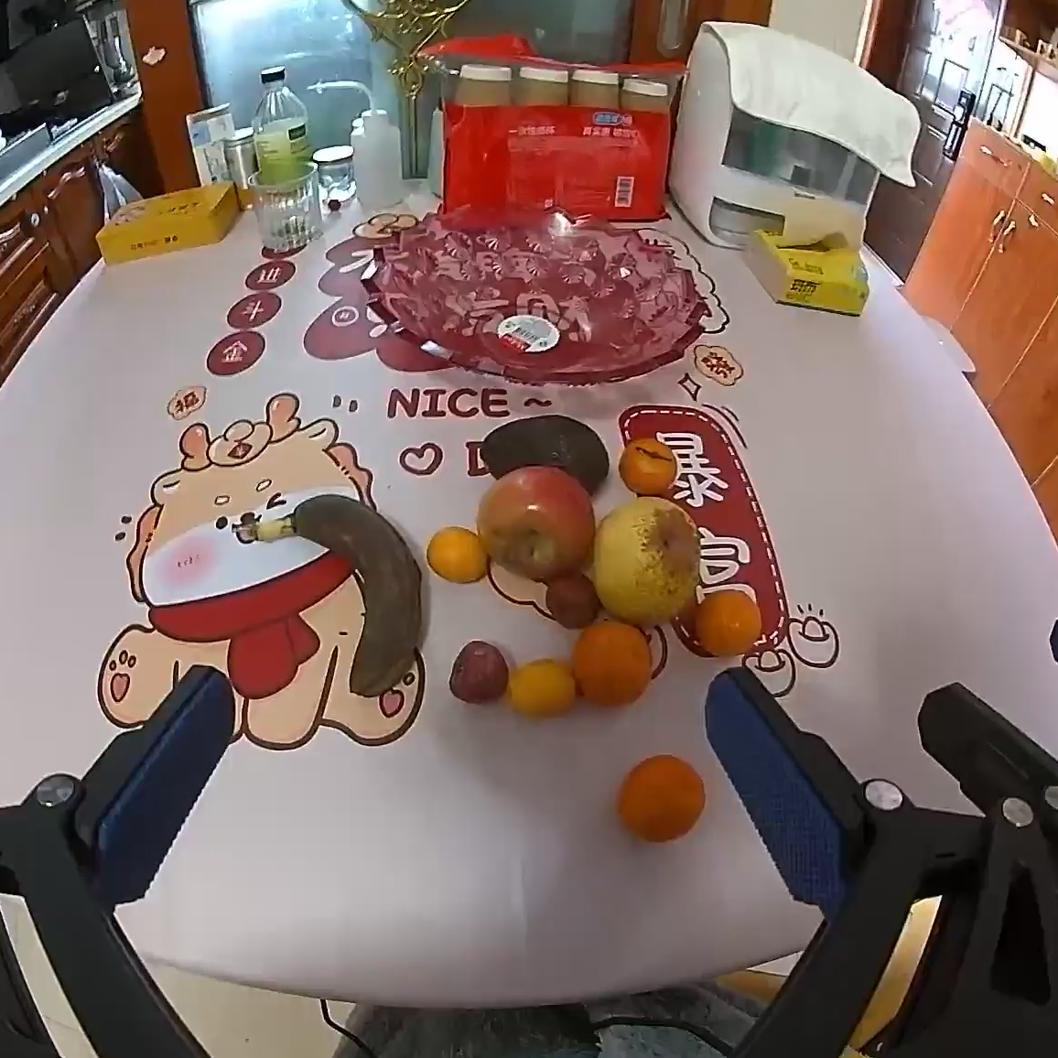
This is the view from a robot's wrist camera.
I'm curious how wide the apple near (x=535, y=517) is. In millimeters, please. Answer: It's about 63 mm across.
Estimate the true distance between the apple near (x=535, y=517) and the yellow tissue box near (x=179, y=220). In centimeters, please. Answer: approx 59.5 cm
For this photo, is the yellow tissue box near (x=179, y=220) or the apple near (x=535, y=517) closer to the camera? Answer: the apple
